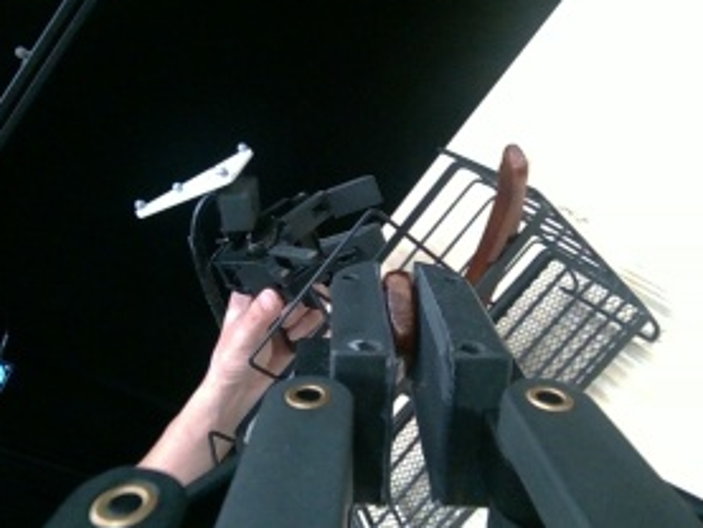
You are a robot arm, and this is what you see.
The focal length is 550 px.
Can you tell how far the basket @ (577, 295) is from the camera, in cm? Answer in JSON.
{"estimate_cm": 34.5}
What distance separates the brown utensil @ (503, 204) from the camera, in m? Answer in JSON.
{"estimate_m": 0.208}
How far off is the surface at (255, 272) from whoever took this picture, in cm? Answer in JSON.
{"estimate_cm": 36.7}
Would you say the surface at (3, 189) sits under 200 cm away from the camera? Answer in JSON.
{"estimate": true}
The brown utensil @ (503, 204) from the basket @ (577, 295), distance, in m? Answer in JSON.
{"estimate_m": 0.165}
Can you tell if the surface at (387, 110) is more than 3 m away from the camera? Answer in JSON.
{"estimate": false}
